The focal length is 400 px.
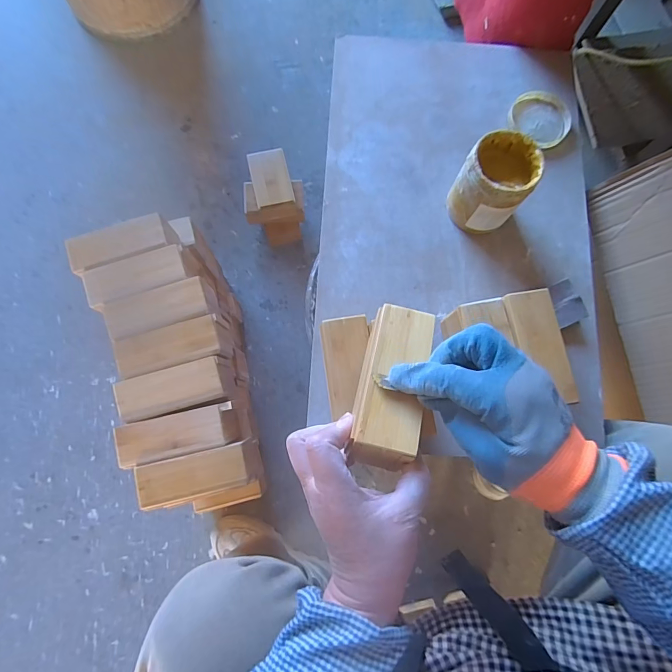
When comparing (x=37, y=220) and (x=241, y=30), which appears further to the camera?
(x=241, y=30)

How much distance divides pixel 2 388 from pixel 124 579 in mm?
468

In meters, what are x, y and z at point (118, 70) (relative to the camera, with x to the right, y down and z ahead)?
(-0.553, -0.675, 1.022)

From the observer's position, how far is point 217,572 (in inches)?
14.17

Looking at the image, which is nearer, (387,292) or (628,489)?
(628,489)

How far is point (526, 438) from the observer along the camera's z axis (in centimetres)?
25.4

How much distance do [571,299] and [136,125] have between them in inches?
41.01

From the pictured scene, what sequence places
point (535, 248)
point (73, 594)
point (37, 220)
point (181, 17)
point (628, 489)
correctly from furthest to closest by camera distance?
point (181, 17), point (37, 220), point (73, 594), point (535, 248), point (628, 489)

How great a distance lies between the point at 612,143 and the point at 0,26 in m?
1.54

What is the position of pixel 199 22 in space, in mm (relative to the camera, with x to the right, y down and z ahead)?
(-368, -842, 1081)

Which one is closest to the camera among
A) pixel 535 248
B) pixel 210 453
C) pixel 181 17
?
pixel 210 453

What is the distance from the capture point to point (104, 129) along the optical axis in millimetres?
994

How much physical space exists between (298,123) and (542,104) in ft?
2.01

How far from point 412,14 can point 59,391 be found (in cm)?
129.5

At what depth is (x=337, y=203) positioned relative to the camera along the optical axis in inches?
21.27

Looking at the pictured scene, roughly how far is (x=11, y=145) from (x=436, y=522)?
1.33 m

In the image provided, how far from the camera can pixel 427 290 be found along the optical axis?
20.50 inches

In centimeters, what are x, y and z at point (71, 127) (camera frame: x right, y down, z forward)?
(-65.8, -51.9, 100.2)

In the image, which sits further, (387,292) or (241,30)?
(241,30)

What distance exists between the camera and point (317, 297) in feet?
1.68

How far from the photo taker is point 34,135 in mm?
1002

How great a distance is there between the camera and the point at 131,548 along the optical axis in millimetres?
800

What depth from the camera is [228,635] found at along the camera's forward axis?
31.8cm
